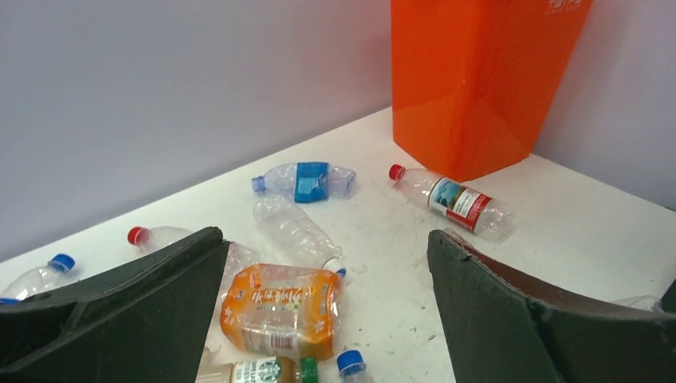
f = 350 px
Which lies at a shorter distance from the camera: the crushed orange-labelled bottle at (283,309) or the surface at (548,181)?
the crushed orange-labelled bottle at (283,309)
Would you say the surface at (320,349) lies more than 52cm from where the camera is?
nope
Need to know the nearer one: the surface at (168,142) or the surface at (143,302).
the surface at (143,302)
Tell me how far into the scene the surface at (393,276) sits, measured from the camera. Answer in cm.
52.4cm
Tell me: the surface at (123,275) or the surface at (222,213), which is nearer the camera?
the surface at (123,275)
